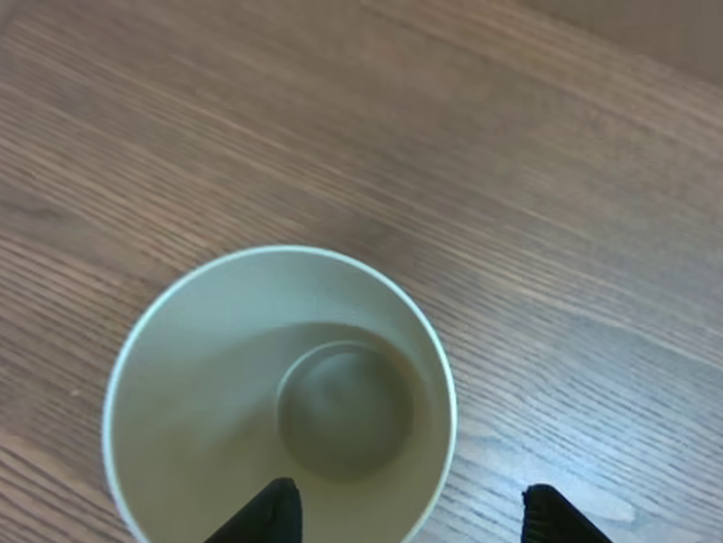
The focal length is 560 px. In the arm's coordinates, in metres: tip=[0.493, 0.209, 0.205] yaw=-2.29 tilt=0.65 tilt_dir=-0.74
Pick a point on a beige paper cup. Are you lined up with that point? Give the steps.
Beige paper cup: pixel (329, 424)
Spot straight below the gripper: (406, 448)
Offset right in the image ≈ -0.039 m
Offset up in the image ≈ 0.011 m
Image right, in the arm's axes = (cos(yaw), sin(yaw)) = (cos(-2.29), sin(-2.29)) = (-0.659, -0.752)
Image up, in the arm's axes = (-sin(yaw), cos(yaw)) = (0.752, -0.659)
Move = offset right × image right + offset up × image up = -0.039 × (-0.659, -0.752) + 0.011 × (0.752, -0.659) = (0.034, 0.022) m
Target = tip + move = (0.493, 0.209) + (0.034, 0.022) = (0.527, 0.231) m
Length of the move = √(0.034² + 0.022²) = 0.040 m
Lined up (within 0.02 m)? 0.040 ≥ 0.02, so no
